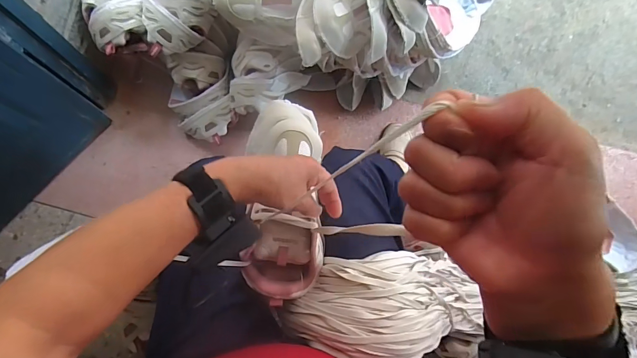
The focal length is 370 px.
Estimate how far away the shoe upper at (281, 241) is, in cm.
48.7
